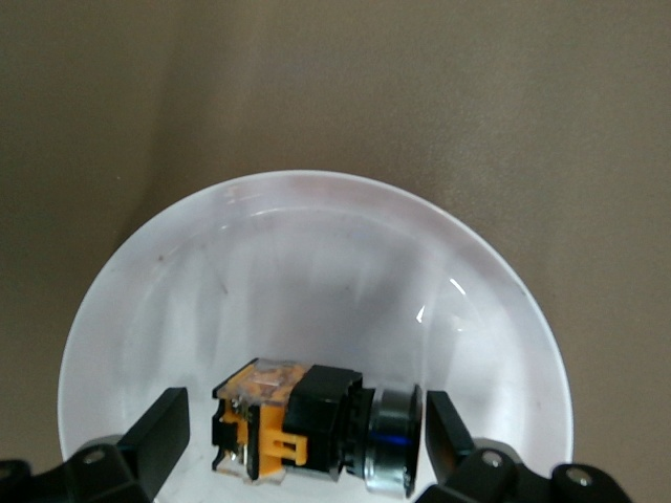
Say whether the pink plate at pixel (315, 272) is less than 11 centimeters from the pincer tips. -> yes
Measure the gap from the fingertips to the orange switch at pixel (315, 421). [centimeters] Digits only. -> 4.1
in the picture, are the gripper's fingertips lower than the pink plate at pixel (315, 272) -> yes
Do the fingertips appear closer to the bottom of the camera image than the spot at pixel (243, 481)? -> no
